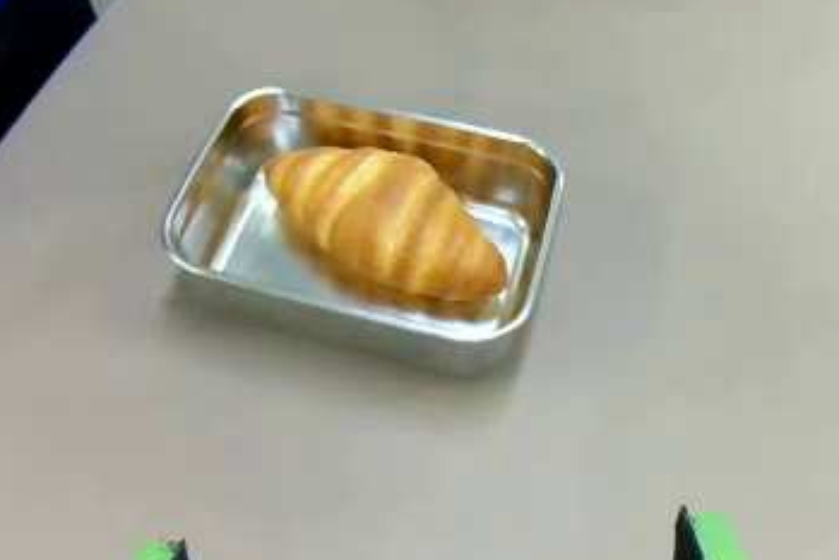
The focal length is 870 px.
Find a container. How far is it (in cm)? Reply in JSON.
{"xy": [227, 210], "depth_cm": 47.3}
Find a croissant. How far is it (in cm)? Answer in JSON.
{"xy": [376, 210], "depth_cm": 43.5}
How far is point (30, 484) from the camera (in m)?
0.399
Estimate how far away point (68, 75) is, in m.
0.552
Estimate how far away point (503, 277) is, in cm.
44.7
